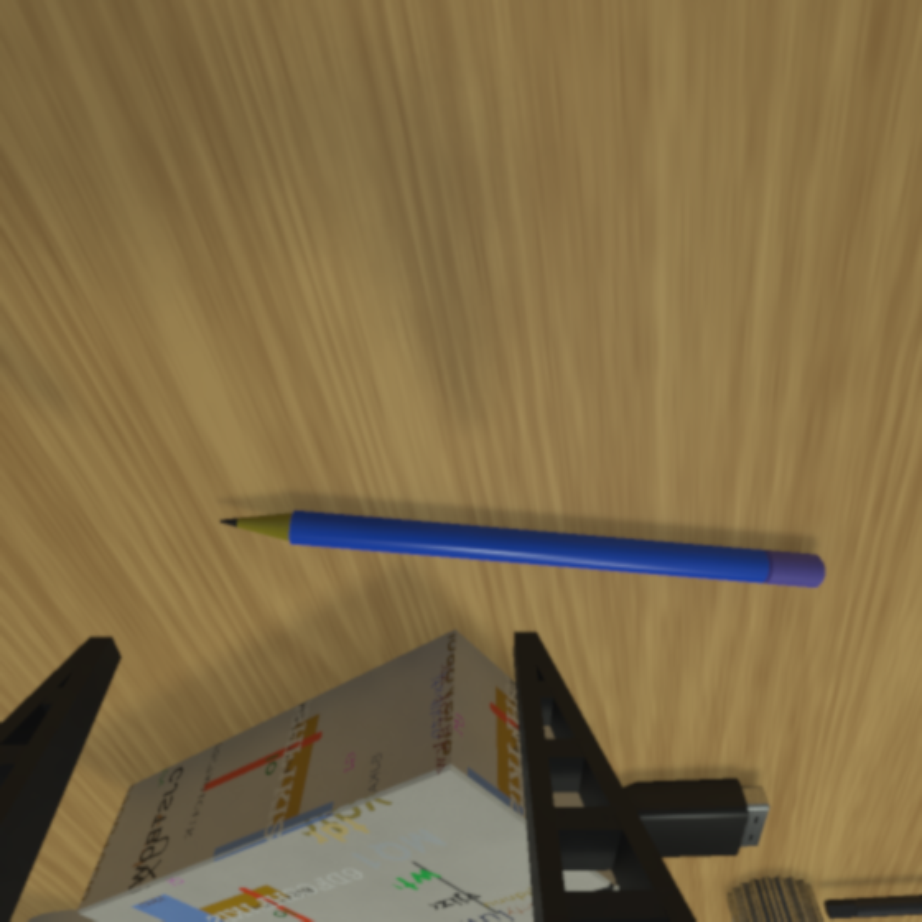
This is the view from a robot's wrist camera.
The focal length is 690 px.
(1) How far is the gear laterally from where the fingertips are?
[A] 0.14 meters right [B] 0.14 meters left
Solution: A
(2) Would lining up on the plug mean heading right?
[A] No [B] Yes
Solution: B
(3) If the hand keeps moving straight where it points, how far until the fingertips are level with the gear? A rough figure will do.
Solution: 0.03 meters
